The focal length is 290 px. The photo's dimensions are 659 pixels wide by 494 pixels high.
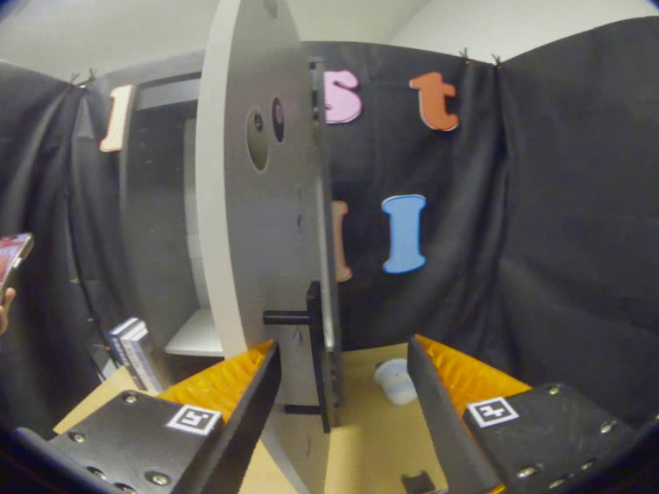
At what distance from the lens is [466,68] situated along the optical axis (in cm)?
89.1

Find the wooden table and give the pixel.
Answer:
[372, 448]

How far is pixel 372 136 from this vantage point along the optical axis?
907mm

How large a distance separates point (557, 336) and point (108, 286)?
1693 mm

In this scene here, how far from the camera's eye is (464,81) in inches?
35.30

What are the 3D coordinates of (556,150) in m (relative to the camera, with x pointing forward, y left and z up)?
(0.679, -0.750, 0.357)

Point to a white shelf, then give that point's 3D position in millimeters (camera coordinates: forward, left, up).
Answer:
(198, 338), at (570, 295, -239)

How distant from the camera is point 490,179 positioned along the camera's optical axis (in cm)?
96.8

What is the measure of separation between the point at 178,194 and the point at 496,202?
43.31 inches

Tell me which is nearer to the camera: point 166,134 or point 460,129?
point 166,134

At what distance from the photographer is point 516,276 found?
92.1 centimetres

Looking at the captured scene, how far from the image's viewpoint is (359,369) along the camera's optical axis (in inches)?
33.70

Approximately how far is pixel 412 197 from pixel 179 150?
2.517 ft

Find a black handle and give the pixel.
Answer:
(300, 316)

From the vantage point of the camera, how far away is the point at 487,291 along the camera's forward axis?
106.0 cm

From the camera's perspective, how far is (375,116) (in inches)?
35.05

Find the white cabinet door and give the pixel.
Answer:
(253, 194)

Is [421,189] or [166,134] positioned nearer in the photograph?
[166,134]

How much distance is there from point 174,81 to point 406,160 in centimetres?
78.5

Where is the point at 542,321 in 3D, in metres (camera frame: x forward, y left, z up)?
(0.763, -0.731, -0.313)
